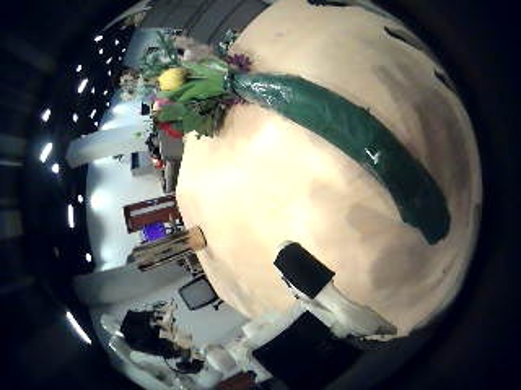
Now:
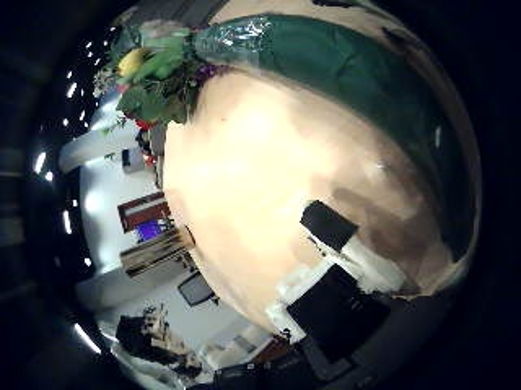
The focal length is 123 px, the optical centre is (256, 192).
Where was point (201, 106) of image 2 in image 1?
[228, 125]
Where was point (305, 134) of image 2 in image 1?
[309, 156]
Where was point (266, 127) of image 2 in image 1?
[282, 149]
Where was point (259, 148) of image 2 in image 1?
[277, 164]
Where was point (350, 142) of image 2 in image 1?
[339, 163]
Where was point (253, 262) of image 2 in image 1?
[265, 256]
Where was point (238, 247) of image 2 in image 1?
[252, 243]
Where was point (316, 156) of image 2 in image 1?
[316, 172]
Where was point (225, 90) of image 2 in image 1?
[250, 115]
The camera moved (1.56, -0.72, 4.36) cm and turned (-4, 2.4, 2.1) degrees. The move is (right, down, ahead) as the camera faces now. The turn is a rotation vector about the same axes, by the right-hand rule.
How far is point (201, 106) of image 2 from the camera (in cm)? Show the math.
Same point in image 1: (228, 125)
Lens distortion: too large to triangulate
Estimated depth ≈ 15.9 cm
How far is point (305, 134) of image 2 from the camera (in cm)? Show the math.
Same point in image 1: (309, 156)
Lens distortion: too large to triangulate
Estimated depth ≈ 8.0 cm
